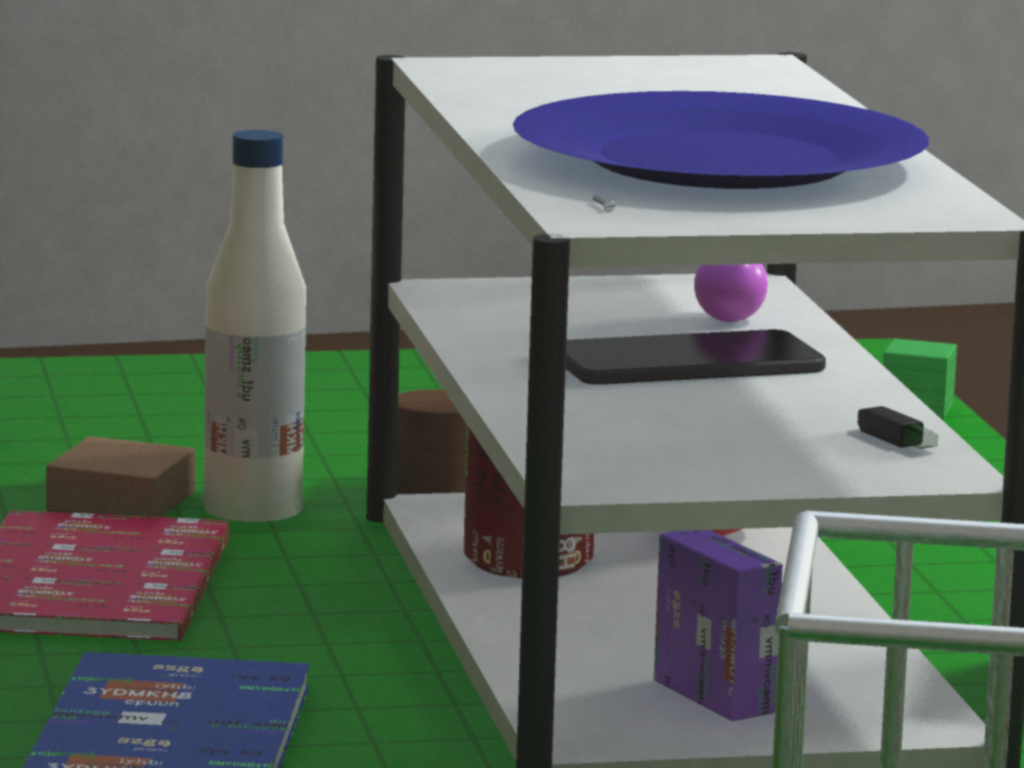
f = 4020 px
Is the box located at column 120, row 478 out past 1 meter from the camera? Return a boolean.
true
I'd like the distance from the camera to the book located at column 105, row 573. [m] A rough figure will do.
2.3 meters
what is distance of the bottle located at column 255, row 348 to the camera
[m] A rough figure will do.
2.4 meters
Looking at this photo, what's the depth of the point at column 579, row 679? [m] A rough figure will do.
2.1 meters
From this vantage point, how far off is the ball located at column 731, row 290? [m] A rough figure will do.
2.3 meters
Estimate the camera's range to the point at column 205, row 736. [m] A rough figure will do.
2.0 meters
Along the viewing direction, how far away is the point at column 841, row 158? [m] A rough figure will do.
2.1 meters
Find the depth of the point at column 416, row 543. [m] A rough figure will do.
2.3 meters
